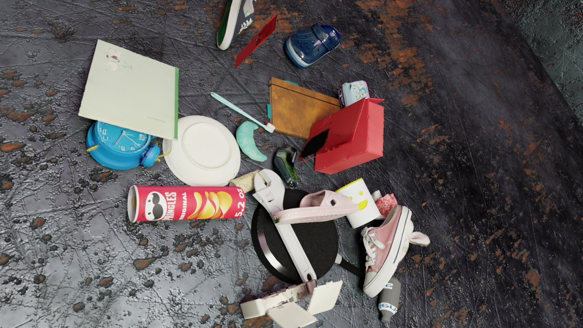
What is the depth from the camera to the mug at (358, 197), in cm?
106.9
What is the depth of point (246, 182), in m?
0.924
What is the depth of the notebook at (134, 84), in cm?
86.4
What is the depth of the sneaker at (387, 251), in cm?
100.7
